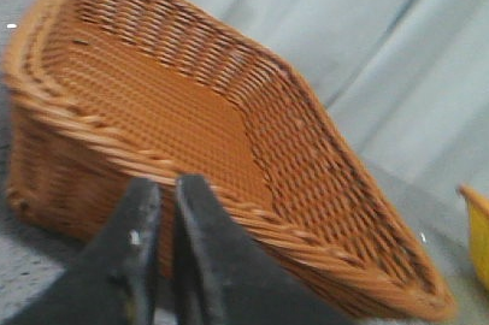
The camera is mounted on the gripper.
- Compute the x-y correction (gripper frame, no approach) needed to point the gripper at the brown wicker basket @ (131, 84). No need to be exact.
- 1 inch to the left, 4 inches down.
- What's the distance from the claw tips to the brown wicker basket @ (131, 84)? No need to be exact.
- 14 inches.
